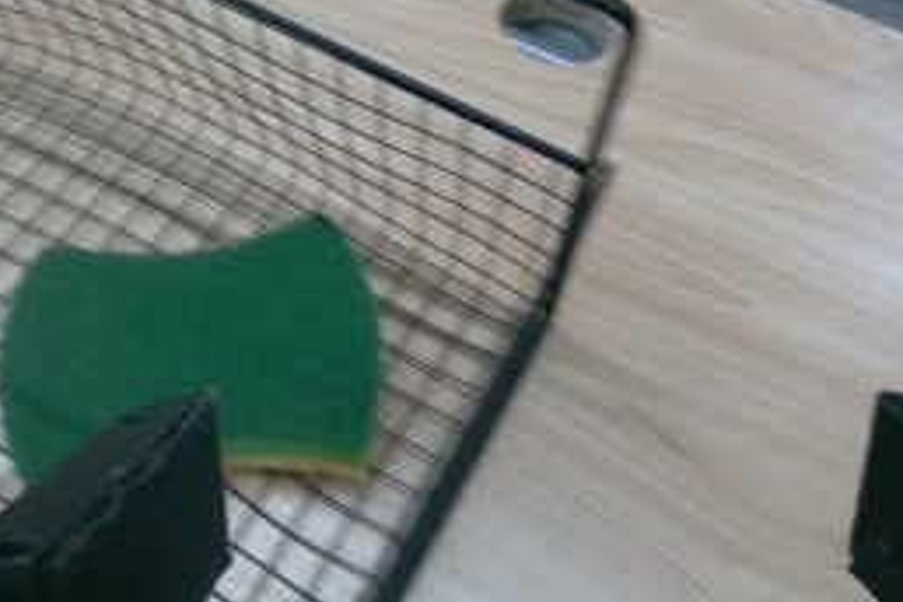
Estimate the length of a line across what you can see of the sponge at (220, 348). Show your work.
True span: about 10.2 cm
Edges: (1, 351), (375, 347)
Span in pixels = sqrt((375 - 1)^2 + (351 - 347)^2) = 374 px
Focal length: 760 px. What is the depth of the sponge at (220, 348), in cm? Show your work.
Depth = focal length * true span / span in pixels = 760 * 10.2 / 374 = 20.7 cm
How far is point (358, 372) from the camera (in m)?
0.218
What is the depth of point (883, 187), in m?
0.298
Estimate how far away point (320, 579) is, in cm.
20.7
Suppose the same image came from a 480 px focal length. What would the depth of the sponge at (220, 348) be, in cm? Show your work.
Depth = focal length * true span / span in pixels = 480 * 10.2 / 374 = 13.1 cm
